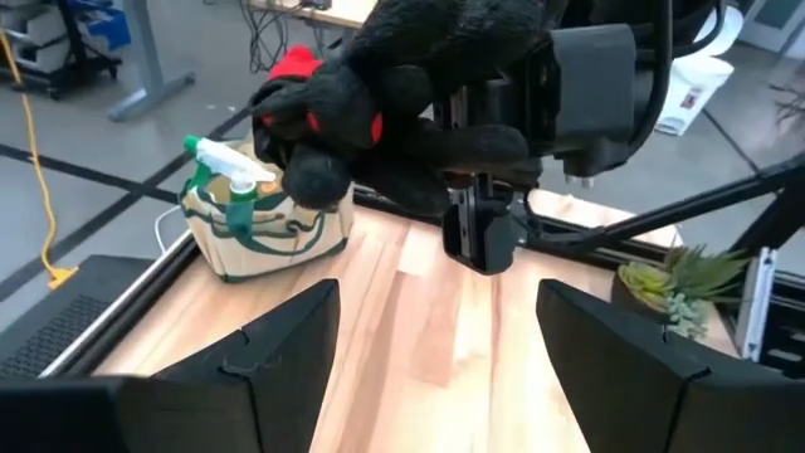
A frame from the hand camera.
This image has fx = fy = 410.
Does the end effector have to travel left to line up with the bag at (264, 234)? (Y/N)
Y.
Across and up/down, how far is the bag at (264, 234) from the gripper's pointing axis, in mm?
Left 161 millimeters, down 96 millimeters.
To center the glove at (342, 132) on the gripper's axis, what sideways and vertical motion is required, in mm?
Left 35 millimeters, up 37 millimeters.
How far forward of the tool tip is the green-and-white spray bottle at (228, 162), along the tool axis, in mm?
Approximately 324 millimeters.
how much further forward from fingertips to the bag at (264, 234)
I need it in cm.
Approximately 30.7 centimeters.
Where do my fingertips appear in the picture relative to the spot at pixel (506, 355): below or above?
Above.
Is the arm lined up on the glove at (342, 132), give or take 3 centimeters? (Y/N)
N.
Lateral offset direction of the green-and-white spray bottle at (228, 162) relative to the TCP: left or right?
Left.
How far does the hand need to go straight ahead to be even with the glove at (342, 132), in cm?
Approximately 6.5 centimeters.
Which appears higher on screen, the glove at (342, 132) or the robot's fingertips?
The glove at (342, 132).
